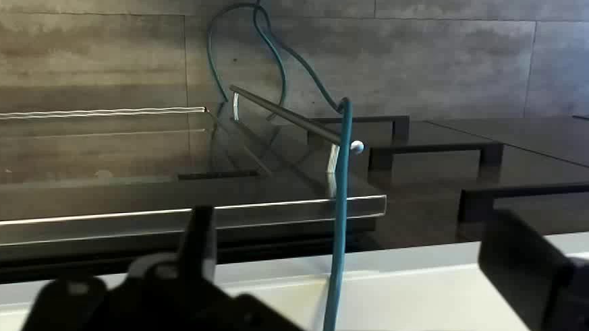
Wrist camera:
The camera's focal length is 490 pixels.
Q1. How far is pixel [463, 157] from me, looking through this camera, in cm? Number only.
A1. 72

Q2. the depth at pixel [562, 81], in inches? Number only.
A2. 44

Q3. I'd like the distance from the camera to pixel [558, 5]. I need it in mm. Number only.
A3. 1071

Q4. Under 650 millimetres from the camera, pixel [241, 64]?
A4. No.

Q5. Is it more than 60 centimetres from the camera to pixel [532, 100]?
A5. Yes.

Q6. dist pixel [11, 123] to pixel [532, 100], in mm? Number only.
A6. 1006

